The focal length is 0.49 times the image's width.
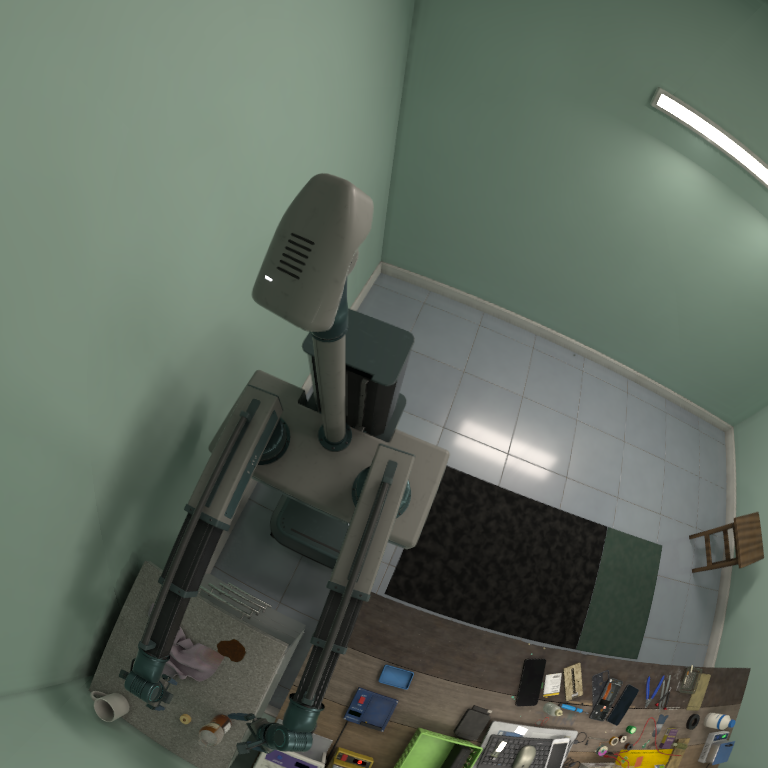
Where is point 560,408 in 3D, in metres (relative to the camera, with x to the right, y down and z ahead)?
(1.120, 0.155, 2.216)

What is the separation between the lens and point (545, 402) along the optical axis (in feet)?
7.306

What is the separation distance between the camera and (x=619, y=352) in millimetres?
2260

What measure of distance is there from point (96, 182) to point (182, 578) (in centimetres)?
77.0

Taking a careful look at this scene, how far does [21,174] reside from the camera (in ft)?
0.979

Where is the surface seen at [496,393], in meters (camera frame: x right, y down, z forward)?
(0.683, 0.058, 2.223)

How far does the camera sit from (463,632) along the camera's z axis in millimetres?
937

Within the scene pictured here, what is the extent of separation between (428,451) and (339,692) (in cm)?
76.0

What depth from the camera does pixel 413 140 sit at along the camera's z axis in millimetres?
1688

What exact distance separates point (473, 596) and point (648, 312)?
6.307 ft

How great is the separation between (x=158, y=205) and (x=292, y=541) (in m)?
1.368

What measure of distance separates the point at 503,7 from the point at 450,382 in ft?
6.597

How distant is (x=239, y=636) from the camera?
0.840m

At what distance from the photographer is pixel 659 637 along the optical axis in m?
1.512

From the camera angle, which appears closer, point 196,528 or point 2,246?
point 2,246

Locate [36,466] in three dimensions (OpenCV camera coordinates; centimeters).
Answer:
(-68.5, 16.3, 50.8)

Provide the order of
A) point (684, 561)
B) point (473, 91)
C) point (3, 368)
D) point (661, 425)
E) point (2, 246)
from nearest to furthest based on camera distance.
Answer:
point (2, 246)
point (3, 368)
point (473, 91)
point (684, 561)
point (661, 425)

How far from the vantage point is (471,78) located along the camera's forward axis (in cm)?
129.2

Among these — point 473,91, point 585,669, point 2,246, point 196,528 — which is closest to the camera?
point 2,246

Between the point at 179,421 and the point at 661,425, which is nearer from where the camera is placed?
the point at 179,421

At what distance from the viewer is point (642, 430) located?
219.7cm

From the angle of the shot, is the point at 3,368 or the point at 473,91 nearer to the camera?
the point at 3,368

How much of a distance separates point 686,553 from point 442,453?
225.1 centimetres
